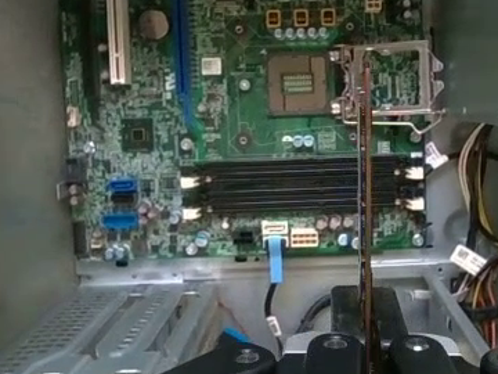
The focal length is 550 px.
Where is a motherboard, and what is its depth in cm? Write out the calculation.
Pixel: (219, 38)
Endpoints: (65, 82), (435, 78)
Span in the image = √((435 - 65)² + (82 - 78)²) = 370 px
Physical span ≈ 24.8 cm
Distance = focal length × physical span / span in the image = 550 × 24.8 / 370 = 36.9 cm
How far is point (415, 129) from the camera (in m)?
0.36
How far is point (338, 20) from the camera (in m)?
0.37
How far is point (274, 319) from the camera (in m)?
0.37
